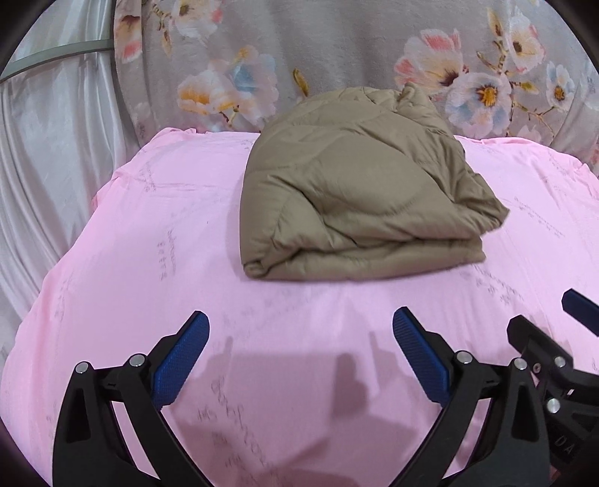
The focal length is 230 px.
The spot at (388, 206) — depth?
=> about 16.2 cm
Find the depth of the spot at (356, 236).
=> about 17.7 cm
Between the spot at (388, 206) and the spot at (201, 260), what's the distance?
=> about 19.4 cm
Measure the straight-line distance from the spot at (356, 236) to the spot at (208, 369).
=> about 15.1 cm
